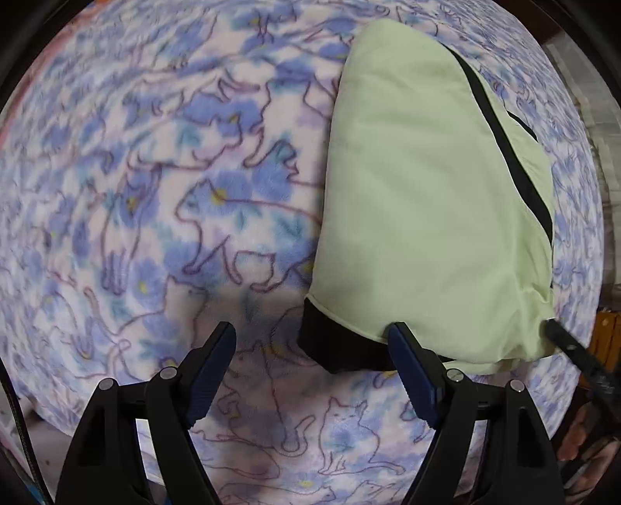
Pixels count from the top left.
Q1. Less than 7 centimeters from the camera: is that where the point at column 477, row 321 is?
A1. nope

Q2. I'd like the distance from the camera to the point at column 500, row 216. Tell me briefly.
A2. The depth is 16.0 centimeters.

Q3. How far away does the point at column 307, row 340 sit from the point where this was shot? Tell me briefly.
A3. It's roughly 15.3 centimeters from the lens.

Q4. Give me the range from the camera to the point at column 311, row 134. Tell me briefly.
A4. I'd say 17.9 centimeters.

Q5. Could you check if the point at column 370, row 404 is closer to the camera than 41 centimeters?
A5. yep

